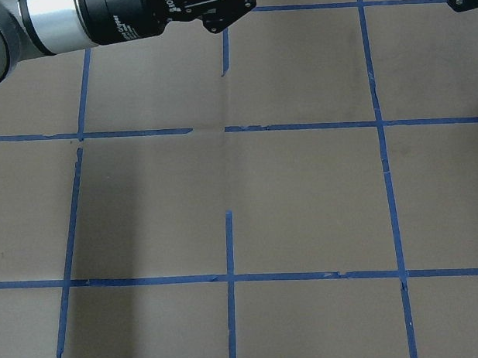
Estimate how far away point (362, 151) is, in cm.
85.9
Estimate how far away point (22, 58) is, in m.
0.485
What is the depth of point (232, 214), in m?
0.825
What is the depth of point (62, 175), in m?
0.868
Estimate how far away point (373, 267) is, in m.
0.778
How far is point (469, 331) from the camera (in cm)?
74.0
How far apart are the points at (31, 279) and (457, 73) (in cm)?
75.3
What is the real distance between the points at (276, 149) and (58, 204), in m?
0.355
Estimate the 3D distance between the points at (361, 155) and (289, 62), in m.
0.206
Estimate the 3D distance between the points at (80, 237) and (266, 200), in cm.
29.0
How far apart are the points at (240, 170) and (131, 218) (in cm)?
18.5
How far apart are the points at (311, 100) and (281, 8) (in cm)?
19.5
